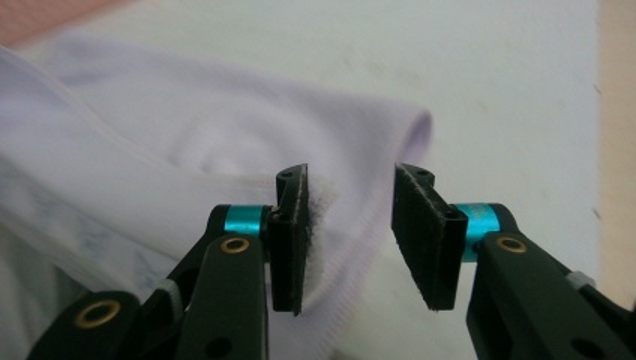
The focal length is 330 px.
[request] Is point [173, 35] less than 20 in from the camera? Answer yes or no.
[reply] yes
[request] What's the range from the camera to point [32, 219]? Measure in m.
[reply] Depth: 0.175 m.
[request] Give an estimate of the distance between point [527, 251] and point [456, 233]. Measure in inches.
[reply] About 0.5 in, straight-line.
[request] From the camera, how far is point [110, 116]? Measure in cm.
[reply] It's 25.9 cm away.
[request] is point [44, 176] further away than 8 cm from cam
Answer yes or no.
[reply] yes
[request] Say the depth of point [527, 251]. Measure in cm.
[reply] Around 6.6 cm.
